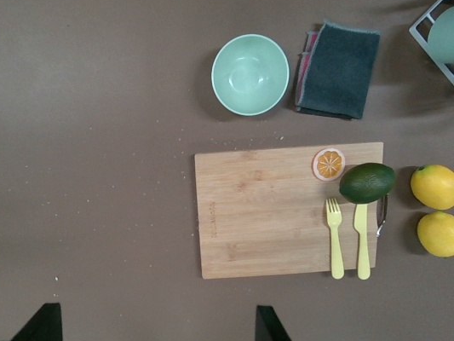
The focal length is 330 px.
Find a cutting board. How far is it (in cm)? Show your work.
Pixel: (284, 209)
Edges: (288, 147), (296, 273)
Span in pixels = √((296 - 288)² + (273 - 147)²) = 126 px
Actual span ≈ 23.8 cm
Distance from the camera = focal length × actual span / span in pixels = 330 × 23.8 / 126 = 62.3 cm
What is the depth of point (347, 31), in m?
0.526
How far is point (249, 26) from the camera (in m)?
0.539
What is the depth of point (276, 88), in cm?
52.0
